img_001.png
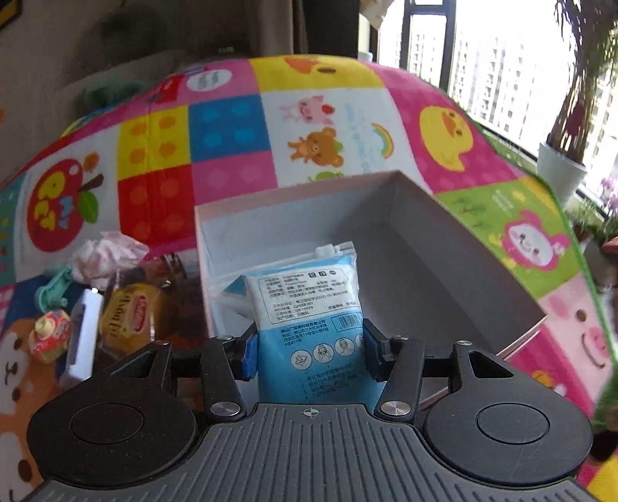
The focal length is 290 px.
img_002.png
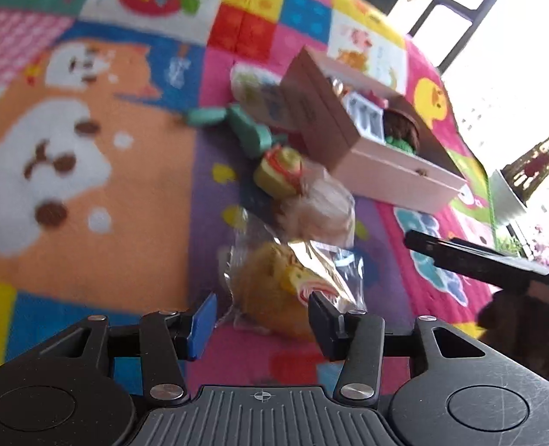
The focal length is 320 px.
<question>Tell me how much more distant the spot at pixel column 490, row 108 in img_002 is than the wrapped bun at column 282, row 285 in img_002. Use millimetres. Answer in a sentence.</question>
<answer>The camera's distance to the spot at pixel column 490, row 108 in img_002 is greater than its distance to the wrapped bun at column 282, row 285 in img_002 by 1841 mm.</answer>
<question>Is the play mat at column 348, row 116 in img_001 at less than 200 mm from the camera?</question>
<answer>No</answer>
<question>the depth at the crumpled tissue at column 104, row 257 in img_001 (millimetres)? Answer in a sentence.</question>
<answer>The camera sees the crumpled tissue at column 104, row 257 in img_001 at a depth of 225 mm.</answer>
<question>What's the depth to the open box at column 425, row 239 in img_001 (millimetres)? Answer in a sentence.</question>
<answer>Measured from the camera, the open box at column 425, row 239 in img_001 is 255 mm away.</answer>
